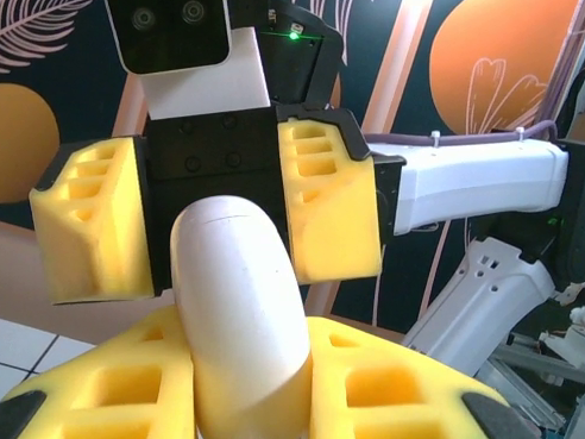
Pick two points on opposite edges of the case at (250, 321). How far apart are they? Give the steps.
Real size: about 1.9 cm
Opposite edges: (185, 334), (304, 312)
Size in pixels = sqrt((304 - 185)^2 + (334 - 312)^2) = 121 px
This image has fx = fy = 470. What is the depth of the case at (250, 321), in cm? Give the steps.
Distance = focal length * real size / size in pixels = 470 * 1.9 / 121 = 7.4 cm
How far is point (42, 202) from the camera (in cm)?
12.7
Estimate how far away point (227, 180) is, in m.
0.184
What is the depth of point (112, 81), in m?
0.686
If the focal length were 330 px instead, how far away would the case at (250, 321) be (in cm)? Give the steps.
Distance = focal length * real size / size in pixels = 330 * 1.9 / 121 = 5.2 cm
